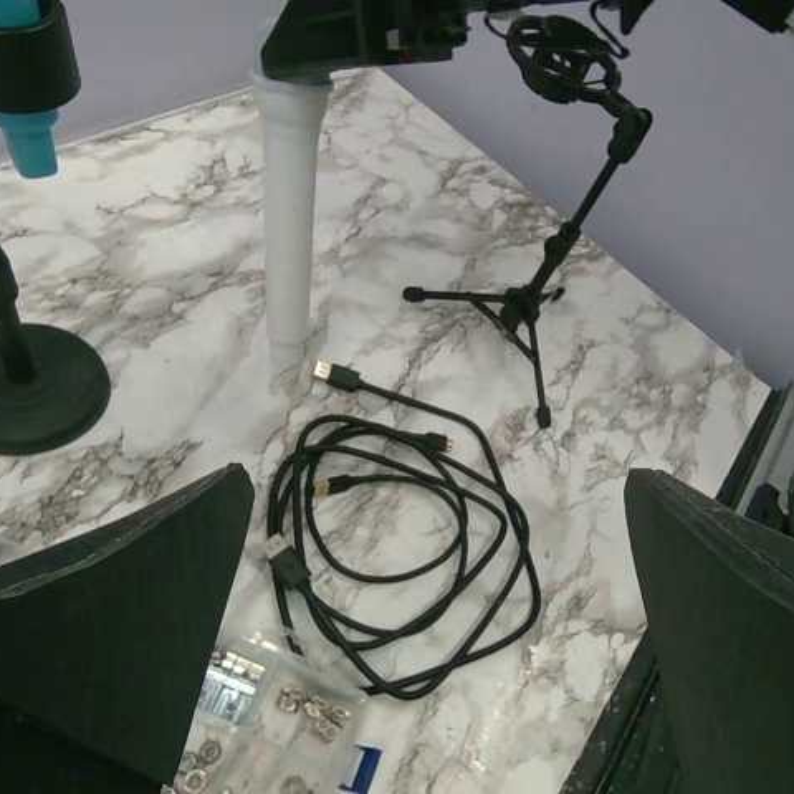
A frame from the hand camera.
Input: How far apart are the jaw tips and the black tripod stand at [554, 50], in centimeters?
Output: 44.7 cm
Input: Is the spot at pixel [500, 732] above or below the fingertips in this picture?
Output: below
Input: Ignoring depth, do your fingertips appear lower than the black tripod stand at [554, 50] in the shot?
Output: yes
